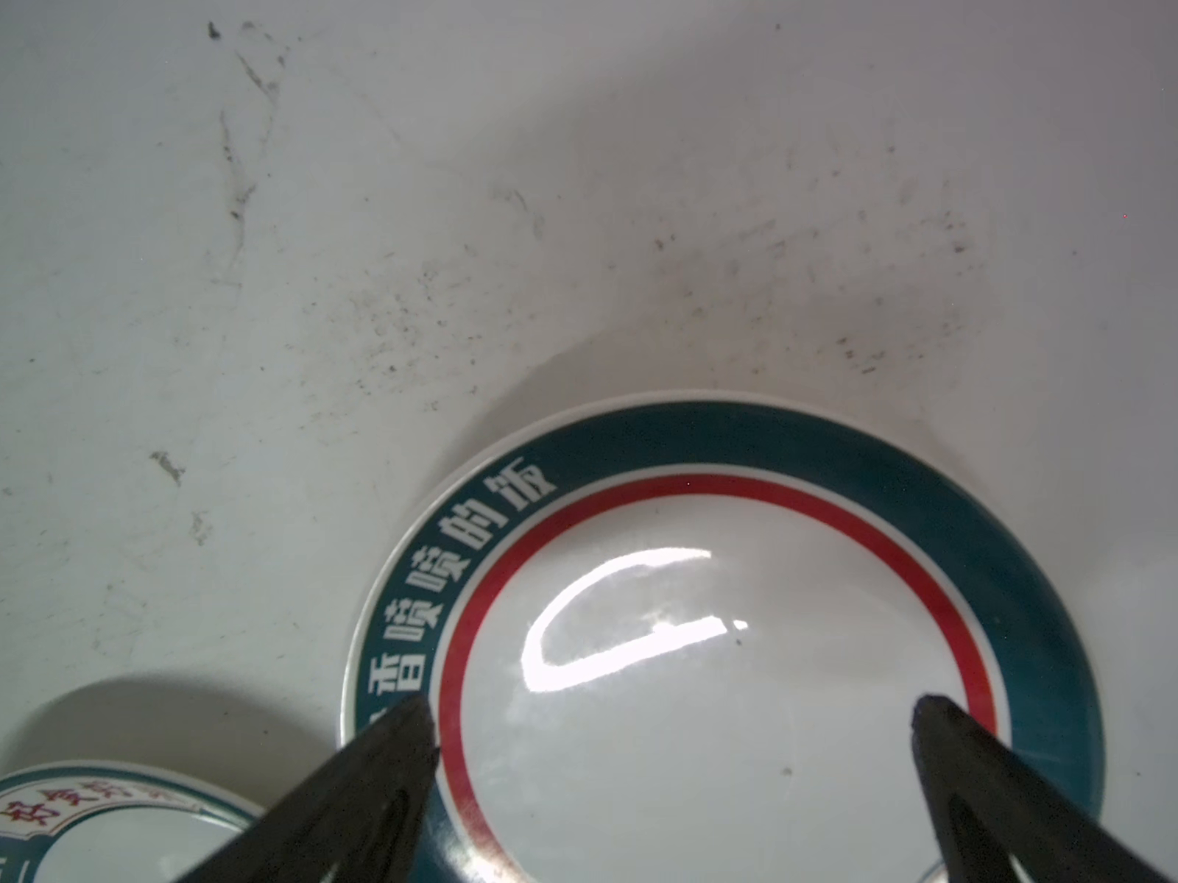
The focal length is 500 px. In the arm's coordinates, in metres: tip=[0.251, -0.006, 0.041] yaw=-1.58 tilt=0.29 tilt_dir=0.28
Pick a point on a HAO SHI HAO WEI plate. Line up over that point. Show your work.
HAO SHI HAO WEI plate: at (676, 605)
Where the gripper would land: (678, 614)
Gap right in the picture ≈ 0.000 m
Gap up in the picture ≈ 0.003 m
Picture right, in the arm's axes = (cos(yaw), sin(yaw)) = (cos(-1.58), sin(-1.58)) = (-0.009, -1.000)
Picture up, in the arm's axes = (-sin(yaw), cos(yaw)) = (1.000, -0.009)
Move = gap right × picture right + gap up × picture up = 0.000 × (-0.009, -1.000) + 0.003 × (1.000, -0.009) = (0.003, 0.000) m
Goal = tip + move = (0.251, -0.006) + (0.003, 0.000) = (0.254, -0.006) m
Length of the move = √(0.003² + 0.000²) = 0.003 m
Lined up before the move (within 0.02 m)? 0.003 < 0.02, so yes
